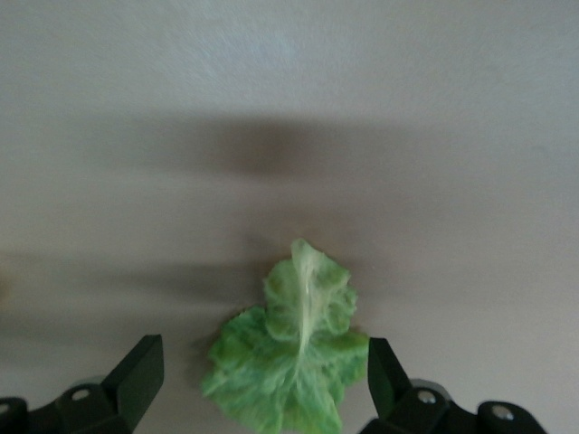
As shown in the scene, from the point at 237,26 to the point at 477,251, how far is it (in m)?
0.208

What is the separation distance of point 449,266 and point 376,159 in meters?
0.095

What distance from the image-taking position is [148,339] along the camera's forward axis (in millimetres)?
144

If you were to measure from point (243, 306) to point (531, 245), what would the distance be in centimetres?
20.5

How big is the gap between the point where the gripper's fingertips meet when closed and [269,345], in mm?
79

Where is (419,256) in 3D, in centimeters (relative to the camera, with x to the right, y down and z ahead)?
(8.7, 2.6, 23.8)

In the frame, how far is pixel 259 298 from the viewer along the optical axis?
239 millimetres

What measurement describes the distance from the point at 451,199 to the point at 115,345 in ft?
0.813

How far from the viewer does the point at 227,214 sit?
0.216 meters

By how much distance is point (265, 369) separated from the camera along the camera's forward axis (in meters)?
0.237

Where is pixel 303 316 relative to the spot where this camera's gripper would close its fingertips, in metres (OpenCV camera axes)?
(0.018, 0.001, 0.055)

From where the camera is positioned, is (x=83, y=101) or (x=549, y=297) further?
(x=549, y=297)

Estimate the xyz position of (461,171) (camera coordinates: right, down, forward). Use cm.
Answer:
(10.7, -3.0, 22.0)

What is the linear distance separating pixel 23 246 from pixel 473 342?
1.045 feet

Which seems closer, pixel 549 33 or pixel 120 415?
pixel 120 415

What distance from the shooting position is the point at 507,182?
0.225m

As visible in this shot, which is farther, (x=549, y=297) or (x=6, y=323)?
(x=549, y=297)

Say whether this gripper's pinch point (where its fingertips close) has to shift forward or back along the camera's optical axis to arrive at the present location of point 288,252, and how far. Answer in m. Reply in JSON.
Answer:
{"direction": "forward", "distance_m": 0.065}

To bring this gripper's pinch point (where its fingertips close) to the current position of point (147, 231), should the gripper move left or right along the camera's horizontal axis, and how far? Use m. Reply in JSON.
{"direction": "left", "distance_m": 0.078}

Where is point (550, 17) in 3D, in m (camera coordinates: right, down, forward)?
(0.144, -0.112, 0.194)

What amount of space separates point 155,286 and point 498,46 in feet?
0.828

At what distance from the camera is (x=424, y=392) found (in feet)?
0.342

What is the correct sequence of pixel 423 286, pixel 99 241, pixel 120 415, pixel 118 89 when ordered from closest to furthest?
pixel 120 415 < pixel 118 89 < pixel 99 241 < pixel 423 286

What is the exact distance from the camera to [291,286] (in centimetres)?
22.3

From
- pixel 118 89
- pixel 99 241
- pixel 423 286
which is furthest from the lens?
pixel 423 286

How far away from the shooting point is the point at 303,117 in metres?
0.201

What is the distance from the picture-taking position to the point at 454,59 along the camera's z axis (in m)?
0.197
